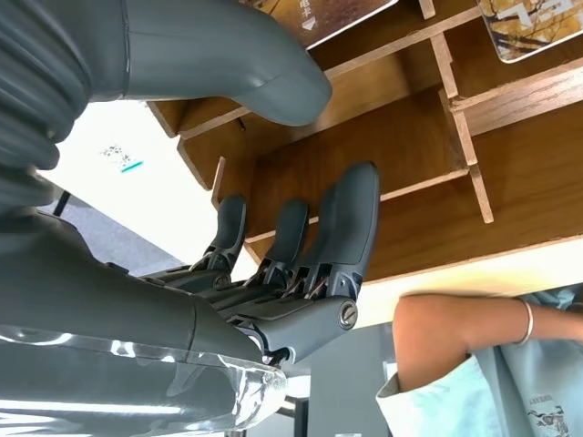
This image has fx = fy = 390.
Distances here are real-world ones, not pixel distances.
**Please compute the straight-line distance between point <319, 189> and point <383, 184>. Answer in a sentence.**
Measured in 3D, the distance from point <319, 189> to point <383, 184> is 2.9 cm.

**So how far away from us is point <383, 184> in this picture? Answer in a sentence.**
From the lens, point <383, 184> is about 15.4 cm away.

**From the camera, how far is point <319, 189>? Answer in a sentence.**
The z-distance from the camera to point <319, 189> is 17.0 cm.

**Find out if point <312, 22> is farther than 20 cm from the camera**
no

